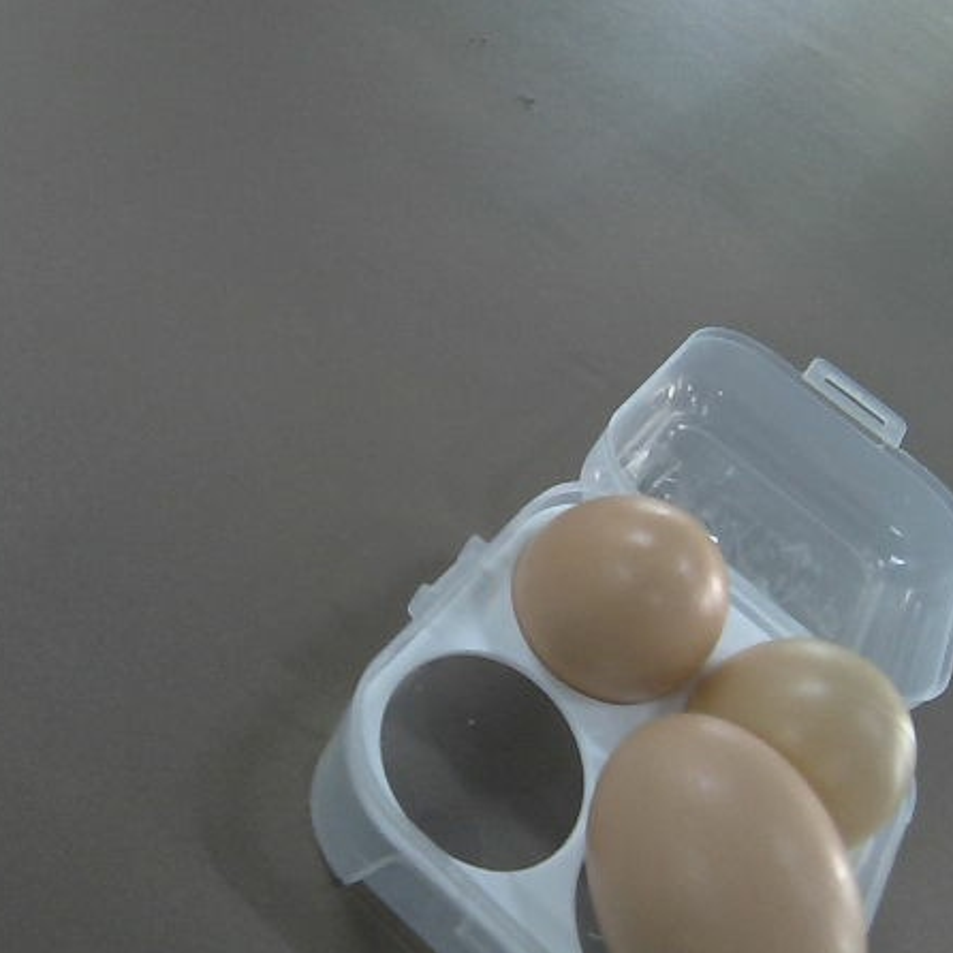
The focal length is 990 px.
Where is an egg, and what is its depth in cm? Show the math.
Location: (725, 898)
Opposite edges: (588, 867), (849, 867)
Size in the image = 849 - 588 = 261 px
Actual size ~ 4.1 cm
Distance = focal length * actual size / size in the image = 990 * 4.1 / 261 = 15.6 cm
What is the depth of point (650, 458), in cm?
29.4
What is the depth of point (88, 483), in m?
0.226
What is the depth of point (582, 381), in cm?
30.9
